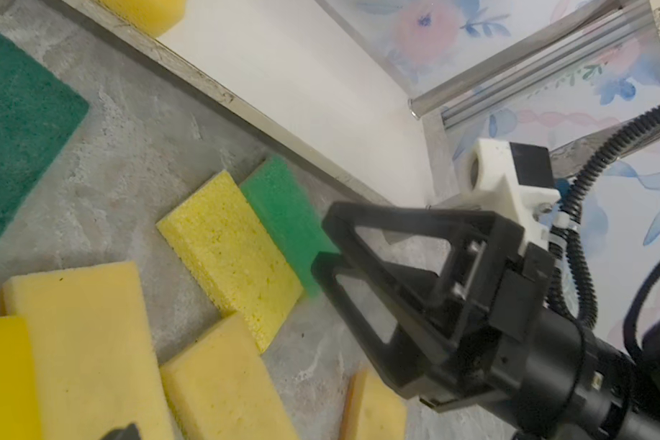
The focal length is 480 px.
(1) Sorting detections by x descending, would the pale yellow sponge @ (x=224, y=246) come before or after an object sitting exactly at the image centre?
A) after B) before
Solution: A) after
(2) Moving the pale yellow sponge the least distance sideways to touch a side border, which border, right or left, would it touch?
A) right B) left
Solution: B) left
